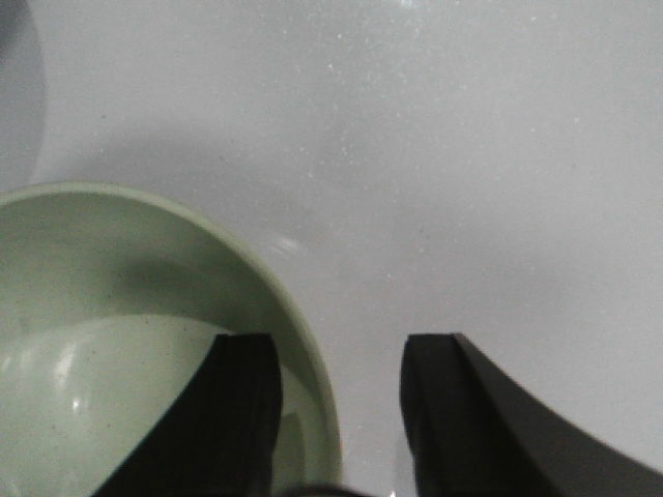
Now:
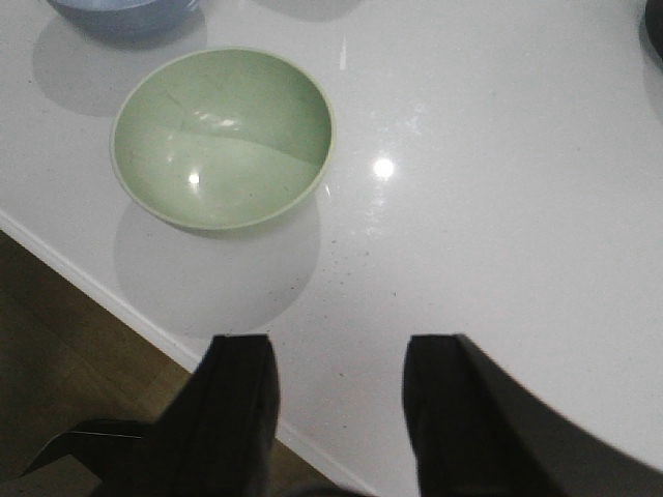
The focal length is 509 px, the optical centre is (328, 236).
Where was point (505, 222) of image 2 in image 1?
out of view
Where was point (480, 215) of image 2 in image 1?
out of view
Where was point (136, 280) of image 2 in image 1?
out of view
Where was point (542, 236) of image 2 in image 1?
out of view
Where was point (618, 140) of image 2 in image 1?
out of view
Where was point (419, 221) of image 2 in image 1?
hidden
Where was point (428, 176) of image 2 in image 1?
[558, 328]
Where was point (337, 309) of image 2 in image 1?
out of view
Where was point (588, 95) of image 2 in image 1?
out of view
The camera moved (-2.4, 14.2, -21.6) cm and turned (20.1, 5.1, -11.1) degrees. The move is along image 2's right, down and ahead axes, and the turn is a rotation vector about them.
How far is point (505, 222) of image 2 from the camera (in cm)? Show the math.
Match in image 1: out of view, so can't triangulate
Depth ≈ 35.2 cm
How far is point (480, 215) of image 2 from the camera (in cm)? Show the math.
Match in image 1: out of view, so can't triangulate
Depth ≈ 35.4 cm
